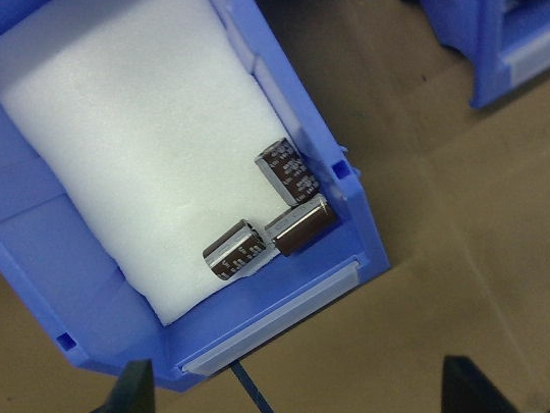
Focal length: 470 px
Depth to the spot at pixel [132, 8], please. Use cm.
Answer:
34.1 cm
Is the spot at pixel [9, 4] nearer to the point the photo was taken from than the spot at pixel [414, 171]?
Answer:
yes
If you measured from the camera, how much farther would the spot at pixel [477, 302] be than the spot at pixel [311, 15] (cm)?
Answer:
6.2 cm
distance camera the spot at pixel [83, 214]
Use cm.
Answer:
36.9 cm
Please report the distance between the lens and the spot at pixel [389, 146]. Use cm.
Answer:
40.4 cm
